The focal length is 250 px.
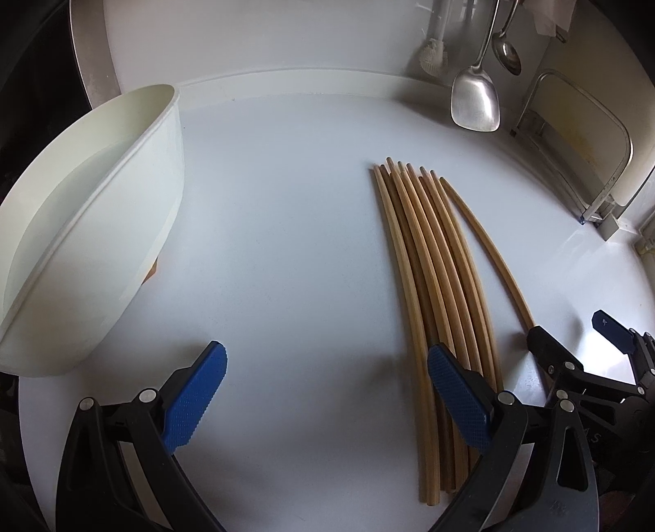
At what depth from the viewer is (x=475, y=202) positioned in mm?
194

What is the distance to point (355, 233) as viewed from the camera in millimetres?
164

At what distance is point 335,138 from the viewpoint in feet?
0.740

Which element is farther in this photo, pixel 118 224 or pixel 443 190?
pixel 443 190

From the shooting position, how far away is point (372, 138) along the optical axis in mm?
230

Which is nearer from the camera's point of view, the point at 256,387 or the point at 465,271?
the point at 256,387

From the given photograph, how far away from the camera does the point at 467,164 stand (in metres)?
0.227

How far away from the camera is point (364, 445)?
10.0 centimetres

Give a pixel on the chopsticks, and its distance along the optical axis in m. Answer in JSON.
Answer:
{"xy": [434, 265], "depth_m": 0.151}

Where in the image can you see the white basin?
(102, 212)

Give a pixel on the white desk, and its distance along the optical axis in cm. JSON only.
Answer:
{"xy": [287, 204], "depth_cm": 17.4}

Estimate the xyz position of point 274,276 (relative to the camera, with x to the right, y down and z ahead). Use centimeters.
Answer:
(-3.0, 0.2, 14.4)

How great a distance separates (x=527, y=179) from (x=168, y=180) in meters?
0.387

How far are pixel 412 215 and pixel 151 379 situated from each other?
197 millimetres

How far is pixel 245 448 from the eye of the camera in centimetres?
9.5

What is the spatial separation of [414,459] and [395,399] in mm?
36

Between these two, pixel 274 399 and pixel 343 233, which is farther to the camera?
pixel 343 233

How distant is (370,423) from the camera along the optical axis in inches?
4.19

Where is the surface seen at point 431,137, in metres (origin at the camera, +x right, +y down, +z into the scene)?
(0.123, -0.161, 0.248)

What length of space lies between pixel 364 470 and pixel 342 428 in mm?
26
